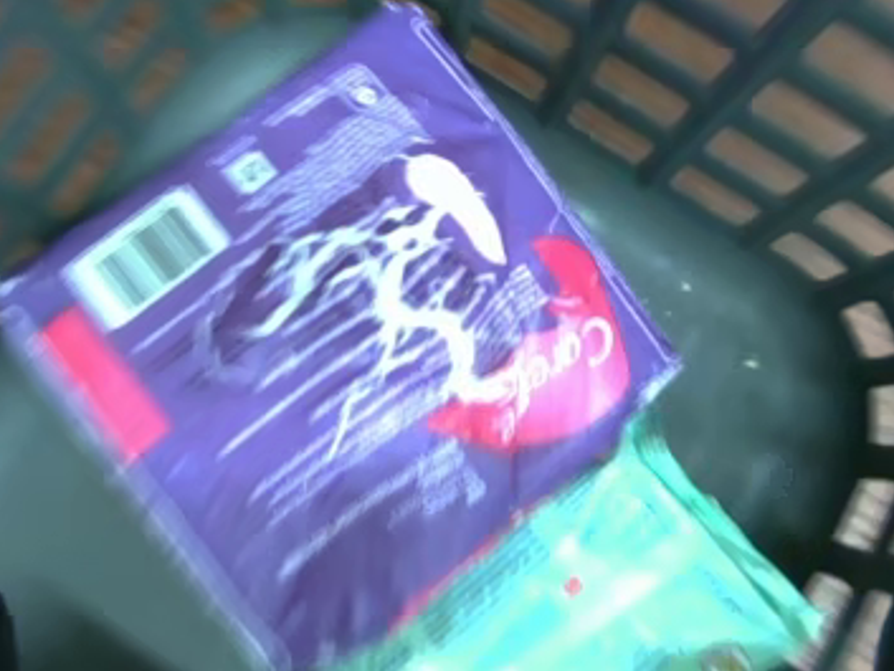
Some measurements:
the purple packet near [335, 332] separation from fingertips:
10 centimeters.
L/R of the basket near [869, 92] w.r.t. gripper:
Right.
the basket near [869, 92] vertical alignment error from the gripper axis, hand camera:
Up 4 centimeters.
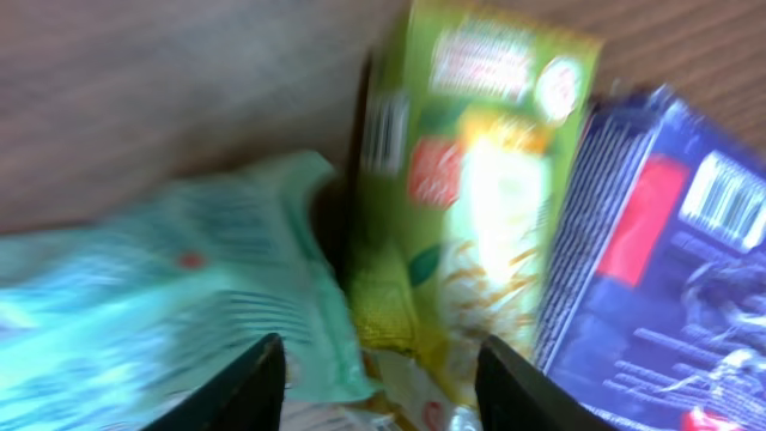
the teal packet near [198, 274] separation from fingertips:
6 centimeters.
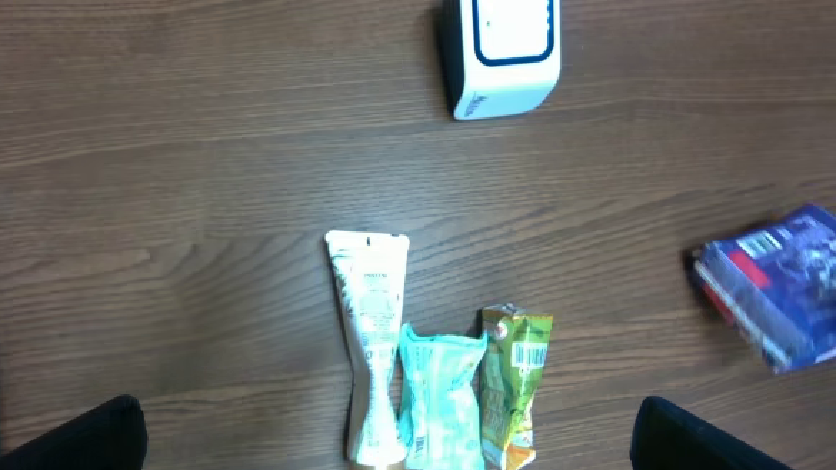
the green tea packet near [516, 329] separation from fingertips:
30 centimeters.
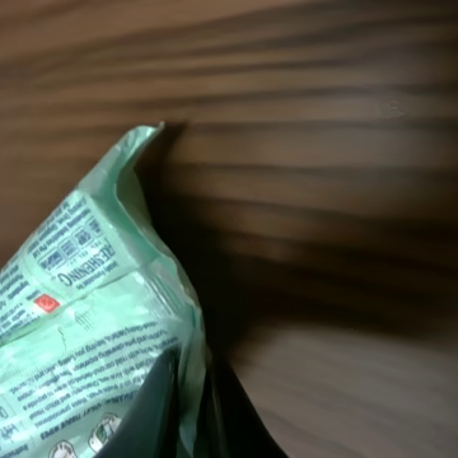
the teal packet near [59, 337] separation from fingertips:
4 centimeters.
